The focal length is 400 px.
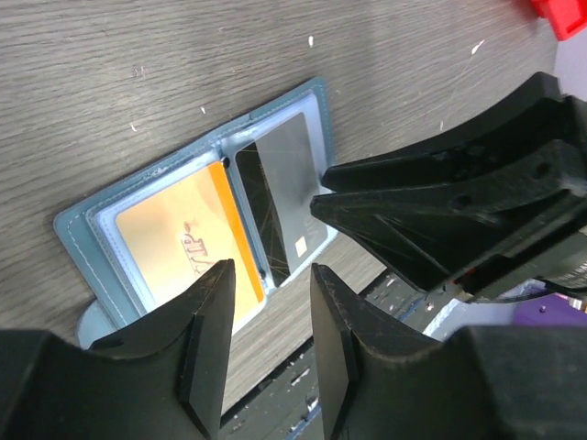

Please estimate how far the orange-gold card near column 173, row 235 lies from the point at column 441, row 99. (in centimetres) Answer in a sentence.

The vector from the orange-gold card near column 173, row 235 to the point at column 441, row 99 has a length of 27.6 cm.

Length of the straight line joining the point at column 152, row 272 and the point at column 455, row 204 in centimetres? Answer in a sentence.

The point at column 152, row 272 and the point at column 455, row 204 sit about 13.6 cm from each other.

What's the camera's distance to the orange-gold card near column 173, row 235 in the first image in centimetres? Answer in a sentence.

In camera coordinates, the orange-gold card near column 173, row 235 in the first image has a depth of 17.2 cm.

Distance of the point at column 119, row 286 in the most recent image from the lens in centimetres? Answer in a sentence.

The point at column 119, row 286 in the most recent image sits 16.4 cm from the camera.

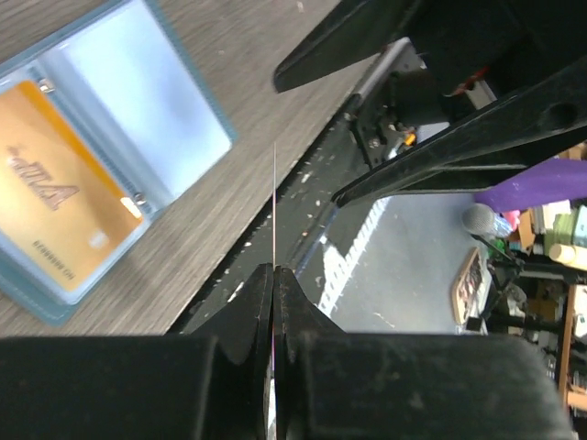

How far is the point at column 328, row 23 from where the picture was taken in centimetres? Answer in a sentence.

The range from the camera to the point at column 328, row 23 is 15.6 cm.

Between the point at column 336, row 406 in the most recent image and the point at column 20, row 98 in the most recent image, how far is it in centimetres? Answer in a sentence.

The real-world distance between the point at column 20, row 98 in the most recent image and the point at column 336, row 406 in the most recent image is approximately 19.6 cm.

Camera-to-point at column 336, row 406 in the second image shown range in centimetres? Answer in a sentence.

From the lens, the point at column 336, row 406 in the second image shown is about 3.0 cm away.

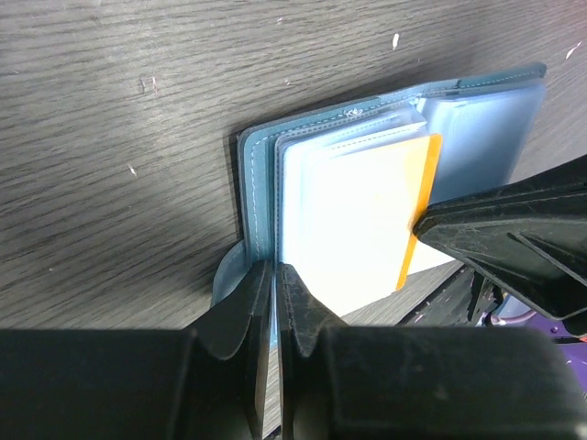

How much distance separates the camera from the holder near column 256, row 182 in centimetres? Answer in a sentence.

From the lens, the holder near column 256, row 182 is about 12.8 cm away.

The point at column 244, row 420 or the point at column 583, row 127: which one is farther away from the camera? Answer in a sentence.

Between the point at column 583, row 127 and the point at column 244, row 420, the one that lies farther from the camera is the point at column 583, row 127.

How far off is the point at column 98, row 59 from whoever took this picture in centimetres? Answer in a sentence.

Seen from the camera, the point at column 98, row 59 lies at a depth of 8.8 cm.

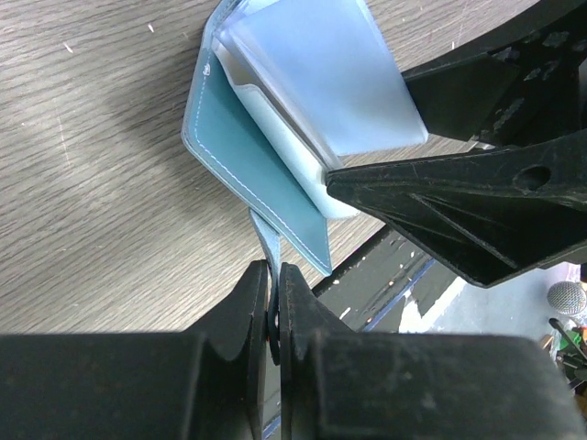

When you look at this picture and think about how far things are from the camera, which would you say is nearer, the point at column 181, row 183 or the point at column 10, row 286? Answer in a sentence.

The nearer to the camera, of the point at column 181, row 183 and the point at column 10, row 286, is the point at column 10, row 286.

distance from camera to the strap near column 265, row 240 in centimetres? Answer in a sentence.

The z-distance from the camera to the strap near column 265, row 240 is 14.9 cm.

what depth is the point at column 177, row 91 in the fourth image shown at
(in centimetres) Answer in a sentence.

The z-distance from the camera to the point at column 177, row 91 in the fourth image shown is 17.5 cm.

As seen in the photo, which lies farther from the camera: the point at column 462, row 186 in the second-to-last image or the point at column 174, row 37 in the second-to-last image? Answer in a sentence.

Given the point at column 462, row 186 in the second-to-last image and the point at column 174, row 37 in the second-to-last image, the farther one from the lens is the point at column 462, row 186 in the second-to-last image.

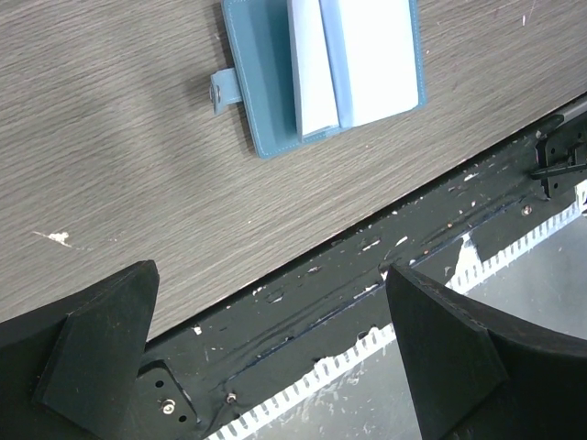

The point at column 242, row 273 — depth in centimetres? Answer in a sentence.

From the lens, the point at column 242, row 273 is about 31.0 cm away.

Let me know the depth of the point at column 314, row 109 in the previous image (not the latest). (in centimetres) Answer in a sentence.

The point at column 314, row 109 in the previous image (not the latest) sits 17.2 cm from the camera.

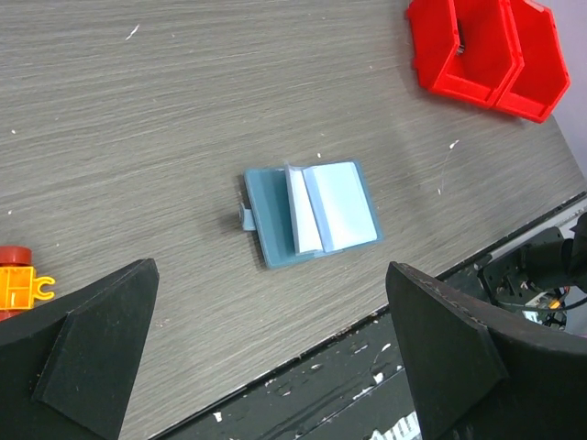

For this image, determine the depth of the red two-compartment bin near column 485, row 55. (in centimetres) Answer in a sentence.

Relative to the camera, the red two-compartment bin near column 485, row 55 sits at a depth of 60.5 cm.

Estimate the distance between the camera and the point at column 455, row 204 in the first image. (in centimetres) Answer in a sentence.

From where the picture was taken, the point at column 455, row 204 in the first image is about 17.7 cm away.

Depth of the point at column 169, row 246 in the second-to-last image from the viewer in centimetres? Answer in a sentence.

The camera's distance to the point at column 169, row 246 in the second-to-last image comes out to 28.0 cm.

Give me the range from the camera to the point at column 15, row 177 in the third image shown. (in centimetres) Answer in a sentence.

The point at column 15, row 177 in the third image shown has a depth from the camera of 8.5 cm.

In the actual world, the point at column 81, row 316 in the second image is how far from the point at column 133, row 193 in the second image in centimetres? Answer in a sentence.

Taking depth into account, the point at column 81, row 316 in the second image and the point at column 133, row 193 in the second image are 6.9 cm apart.

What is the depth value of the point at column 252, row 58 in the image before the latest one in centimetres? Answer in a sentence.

From the lens, the point at column 252, row 58 in the image before the latest one is about 25.6 cm away.

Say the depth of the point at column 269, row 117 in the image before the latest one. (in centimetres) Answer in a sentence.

The depth of the point at column 269, row 117 in the image before the latest one is 27.2 cm.

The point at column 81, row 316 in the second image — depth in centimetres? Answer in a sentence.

Measured from the camera, the point at column 81, row 316 in the second image is 20.0 cm away.

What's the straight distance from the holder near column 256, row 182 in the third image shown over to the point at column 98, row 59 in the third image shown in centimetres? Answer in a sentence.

A straight line from the holder near column 256, row 182 in the third image shown to the point at column 98, row 59 in the third image shown would be 5.7 cm long.

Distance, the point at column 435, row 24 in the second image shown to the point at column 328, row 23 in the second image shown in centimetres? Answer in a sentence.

Taking depth into account, the point at column 435, row 24 in the second image shown and the point at column 328, row 23 in the second image shown are 5.5 cm apart.

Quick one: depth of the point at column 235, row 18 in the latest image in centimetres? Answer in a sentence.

The z-distance from the camera to the point at column 235, row 18 in the latest image is 47.0 cm.

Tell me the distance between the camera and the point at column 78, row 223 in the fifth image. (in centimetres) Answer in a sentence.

The camera's distance to the point at column 78, row 223 in the fifth image comes out to 25.1 cm.

